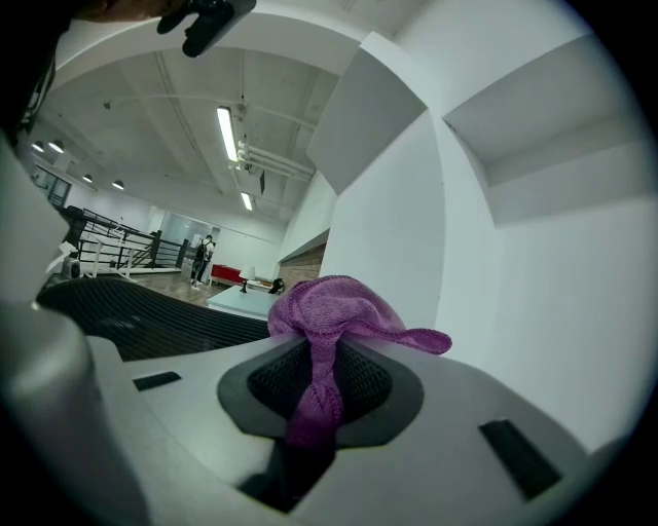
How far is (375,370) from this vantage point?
2.48 inches

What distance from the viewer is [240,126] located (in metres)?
1.907

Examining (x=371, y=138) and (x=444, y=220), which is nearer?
(x=444, y=220)

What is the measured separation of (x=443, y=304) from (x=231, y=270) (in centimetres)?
478.3

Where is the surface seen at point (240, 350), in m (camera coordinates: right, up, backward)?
(-0.043, -0.049, -0.066)

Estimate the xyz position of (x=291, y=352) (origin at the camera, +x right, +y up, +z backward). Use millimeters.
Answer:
(-18, -54, -77)

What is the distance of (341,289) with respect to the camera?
116 millimetres

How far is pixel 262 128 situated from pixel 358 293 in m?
2.978

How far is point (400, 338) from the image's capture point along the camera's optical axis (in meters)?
0.098

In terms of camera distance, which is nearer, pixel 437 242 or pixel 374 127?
pixel 437 242

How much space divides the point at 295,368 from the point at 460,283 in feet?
0.560

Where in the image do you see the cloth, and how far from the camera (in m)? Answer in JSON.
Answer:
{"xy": [331, 308], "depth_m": 0.102}

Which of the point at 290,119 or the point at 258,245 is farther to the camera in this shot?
the point at 258,245

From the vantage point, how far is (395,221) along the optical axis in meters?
0.213

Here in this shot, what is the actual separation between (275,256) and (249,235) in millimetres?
963

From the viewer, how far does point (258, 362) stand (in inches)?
2.37

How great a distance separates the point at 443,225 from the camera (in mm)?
134

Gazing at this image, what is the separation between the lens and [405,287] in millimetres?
164
